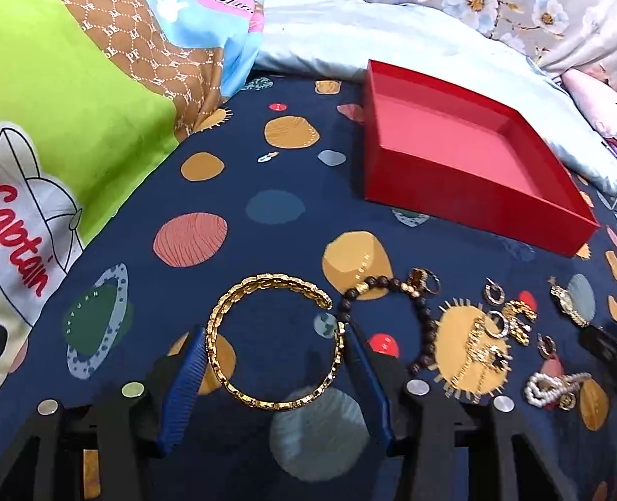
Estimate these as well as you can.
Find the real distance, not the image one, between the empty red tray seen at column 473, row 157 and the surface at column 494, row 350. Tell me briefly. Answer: Looks like 23.0 cm.
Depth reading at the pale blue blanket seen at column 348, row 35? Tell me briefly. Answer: Roughly 45.4 cm.
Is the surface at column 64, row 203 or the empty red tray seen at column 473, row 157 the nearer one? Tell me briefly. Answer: Closer: the surface at column 64, row 203
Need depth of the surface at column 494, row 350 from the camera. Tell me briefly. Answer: The surface at column 494, row 350 sits about 16.7 cm away.
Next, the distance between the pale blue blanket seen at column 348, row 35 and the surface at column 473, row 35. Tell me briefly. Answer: roughly 73.2 cm
